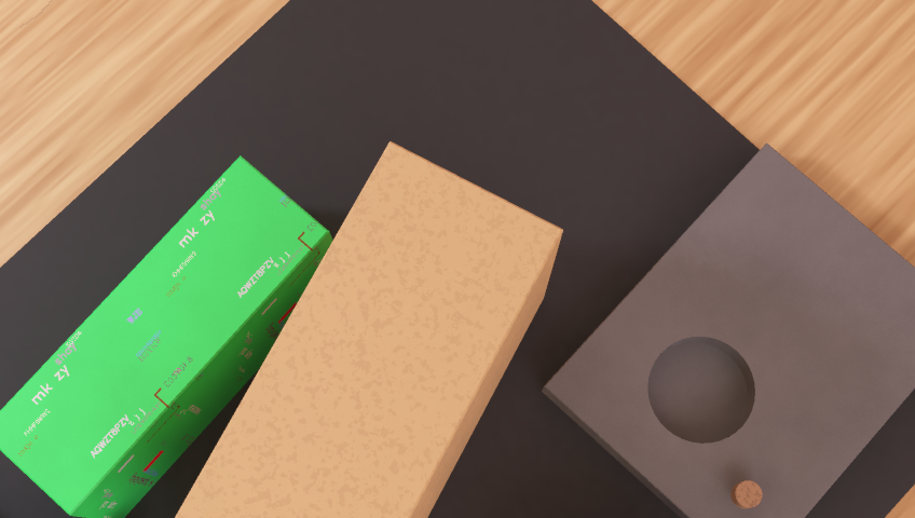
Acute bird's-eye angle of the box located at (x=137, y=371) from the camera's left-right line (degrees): 49°
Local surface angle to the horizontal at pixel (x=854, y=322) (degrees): 0°
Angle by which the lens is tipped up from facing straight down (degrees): 13°
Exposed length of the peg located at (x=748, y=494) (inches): 0.4 inches
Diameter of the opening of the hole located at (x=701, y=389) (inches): 2.0 inches
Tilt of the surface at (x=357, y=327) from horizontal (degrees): 0°
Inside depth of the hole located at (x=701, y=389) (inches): 0.7 inches
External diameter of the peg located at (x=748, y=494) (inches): 0.5 inches
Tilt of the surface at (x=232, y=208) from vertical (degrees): 90°
